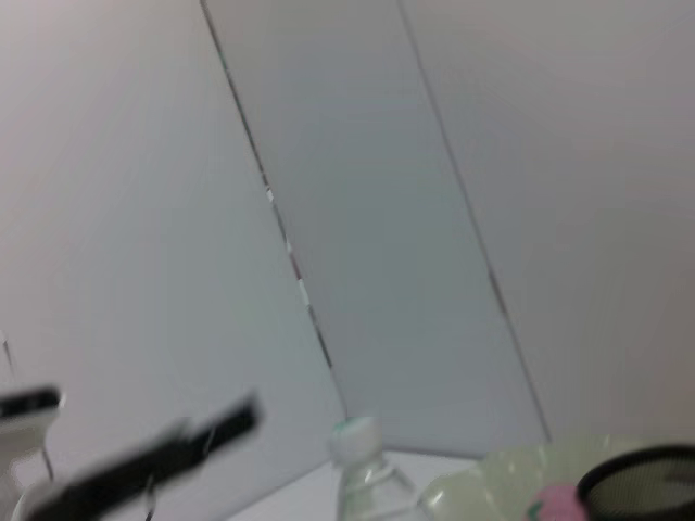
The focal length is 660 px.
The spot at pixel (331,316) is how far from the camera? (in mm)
961 mm
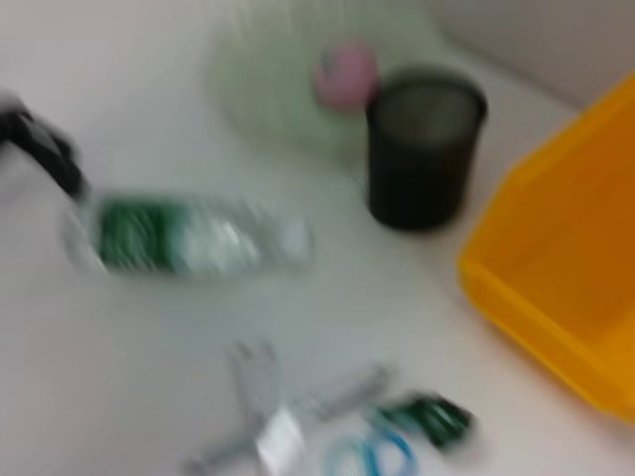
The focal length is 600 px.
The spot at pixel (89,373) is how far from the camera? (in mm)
426 mm
